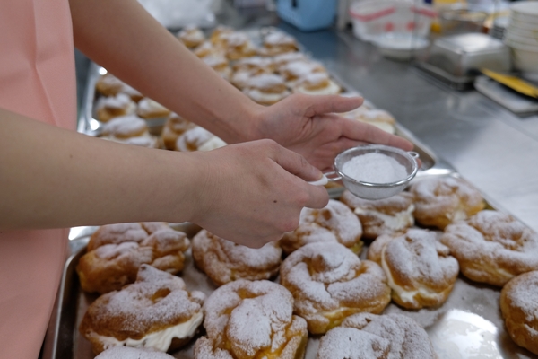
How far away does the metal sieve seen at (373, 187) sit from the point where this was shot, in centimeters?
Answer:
about 49.1 centimeters
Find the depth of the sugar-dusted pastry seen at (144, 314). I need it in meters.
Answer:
about 0.457 meters
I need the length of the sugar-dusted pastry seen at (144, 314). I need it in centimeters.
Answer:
about 9.5 centimeters
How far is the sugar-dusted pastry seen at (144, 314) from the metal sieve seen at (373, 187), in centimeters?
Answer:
about 20.3 centimeters
